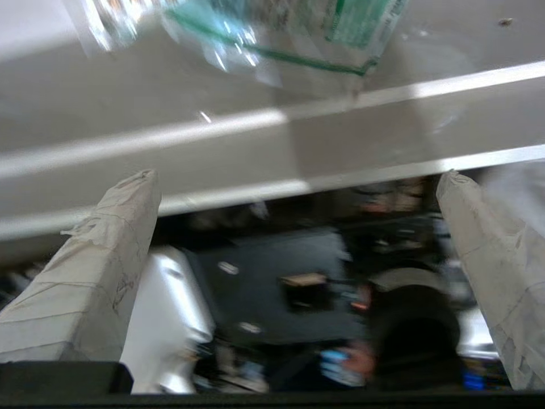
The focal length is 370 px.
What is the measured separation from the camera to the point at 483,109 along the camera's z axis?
0.254m

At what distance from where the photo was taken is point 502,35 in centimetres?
26.1

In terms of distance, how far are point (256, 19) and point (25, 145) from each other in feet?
0.739

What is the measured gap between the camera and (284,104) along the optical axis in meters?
0.284

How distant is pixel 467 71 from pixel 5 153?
38.1 centimetres

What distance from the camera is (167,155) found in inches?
11.47

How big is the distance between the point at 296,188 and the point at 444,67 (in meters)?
0.140

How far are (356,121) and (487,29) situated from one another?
0.118m

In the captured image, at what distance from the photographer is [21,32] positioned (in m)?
0.374

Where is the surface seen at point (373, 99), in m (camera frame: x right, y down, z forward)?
(0.076, -0.079, 0.276)

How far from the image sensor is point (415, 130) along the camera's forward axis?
0.855ft

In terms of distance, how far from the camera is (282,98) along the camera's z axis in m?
0.286

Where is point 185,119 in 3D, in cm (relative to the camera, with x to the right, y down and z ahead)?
(-6.8, -6.7, 28.7)

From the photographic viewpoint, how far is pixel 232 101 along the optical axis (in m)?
0.287

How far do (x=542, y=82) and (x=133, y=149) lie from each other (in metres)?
0.305

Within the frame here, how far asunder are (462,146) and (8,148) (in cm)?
36.8

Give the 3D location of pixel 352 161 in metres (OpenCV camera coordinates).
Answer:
(0.057, -0.031, 0.263)

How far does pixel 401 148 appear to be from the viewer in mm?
259
